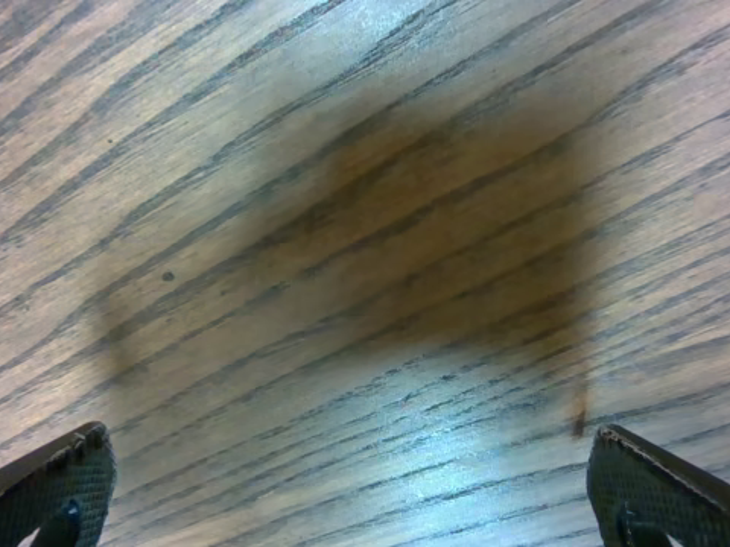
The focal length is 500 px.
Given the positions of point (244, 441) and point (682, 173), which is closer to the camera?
point (682, 173)

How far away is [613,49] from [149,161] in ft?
0.279

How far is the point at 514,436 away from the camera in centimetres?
10.6

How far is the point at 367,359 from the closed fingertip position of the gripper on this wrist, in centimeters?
1.9

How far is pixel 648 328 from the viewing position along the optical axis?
0.097 metres

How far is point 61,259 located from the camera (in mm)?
100

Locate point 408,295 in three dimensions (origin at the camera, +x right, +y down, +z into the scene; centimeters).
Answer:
(0.8, 0.4, 9.8)

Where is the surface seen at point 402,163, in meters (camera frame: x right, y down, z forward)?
(0.007, -0.020, 0.091)

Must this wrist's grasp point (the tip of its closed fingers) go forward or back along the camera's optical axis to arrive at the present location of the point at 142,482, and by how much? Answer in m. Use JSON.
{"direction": "forward", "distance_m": 0.021}

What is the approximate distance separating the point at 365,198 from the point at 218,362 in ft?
0.156

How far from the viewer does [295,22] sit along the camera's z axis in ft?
0.277

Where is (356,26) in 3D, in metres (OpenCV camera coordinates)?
(-0.001, -0.042, 0.084)

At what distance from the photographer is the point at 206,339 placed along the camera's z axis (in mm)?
104

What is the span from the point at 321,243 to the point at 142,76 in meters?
0.045

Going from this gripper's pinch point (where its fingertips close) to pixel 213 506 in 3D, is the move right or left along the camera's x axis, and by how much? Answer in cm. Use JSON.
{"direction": "left", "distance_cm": 3.3}

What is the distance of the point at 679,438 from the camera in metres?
0.103

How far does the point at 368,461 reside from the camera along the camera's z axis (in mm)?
110

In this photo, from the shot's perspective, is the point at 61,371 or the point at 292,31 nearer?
the point at 292,31

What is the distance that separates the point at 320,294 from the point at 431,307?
22mm

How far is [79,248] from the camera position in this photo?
0.099 meters

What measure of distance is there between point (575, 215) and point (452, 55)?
0.119 feet

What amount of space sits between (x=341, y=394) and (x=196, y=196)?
5.0 cm

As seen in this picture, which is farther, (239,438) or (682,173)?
(239,438)

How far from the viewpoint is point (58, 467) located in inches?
3.00

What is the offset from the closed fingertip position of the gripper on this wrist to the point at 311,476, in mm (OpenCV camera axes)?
(-9, 12, 17)
